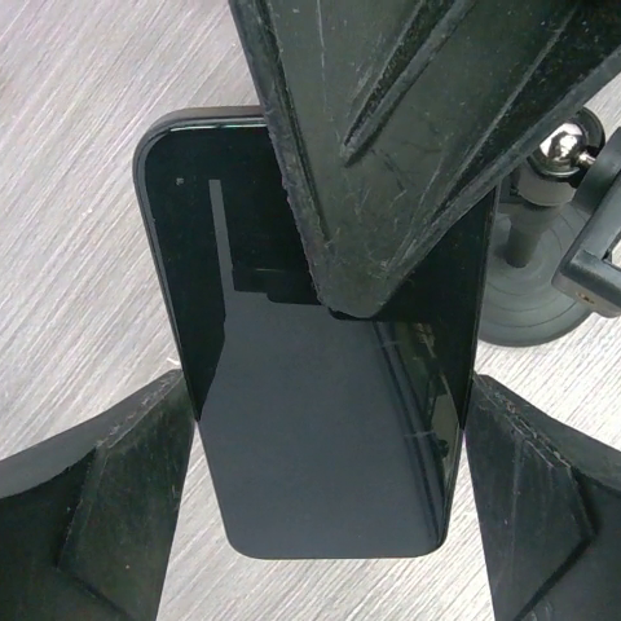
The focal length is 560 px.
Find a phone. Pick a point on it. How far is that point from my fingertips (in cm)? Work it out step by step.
Where the fingertips would meet: pixel (323, 381), depth: about 14.9 cm
Phone: pixel (329, 391), depth: about 13.6 cm
Ahead = object depth - fingertip depth = 13.6 - 14.9 = -1.3 cm
Right of the fingertips: about 0.2 cm
Down from the fingertips: about 0.1 cm
Total distance = sqrt(ahead^2 + right^2 + down^2) = sqrt((-1.3)^2 + 0.2^2 + 0.1^2) = 1.3 cm
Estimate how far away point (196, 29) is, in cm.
44.6
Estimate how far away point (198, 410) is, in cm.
14.1
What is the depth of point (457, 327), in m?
0.12
